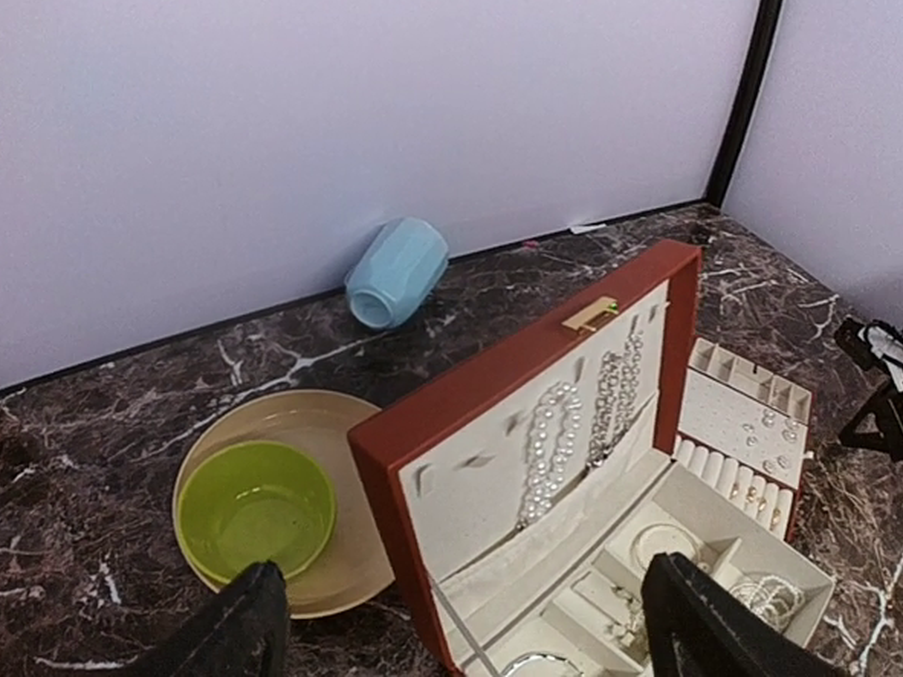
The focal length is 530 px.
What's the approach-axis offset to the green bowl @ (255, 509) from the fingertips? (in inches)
7.9 in
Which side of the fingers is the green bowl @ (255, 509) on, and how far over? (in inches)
6.0 in to the left
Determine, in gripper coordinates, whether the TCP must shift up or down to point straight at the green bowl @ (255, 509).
down
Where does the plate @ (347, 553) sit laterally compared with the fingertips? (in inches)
3.2 in to the left
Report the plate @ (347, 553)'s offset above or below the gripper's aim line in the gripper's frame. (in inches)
8.3 in down
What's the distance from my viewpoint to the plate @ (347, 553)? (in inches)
13.5 in
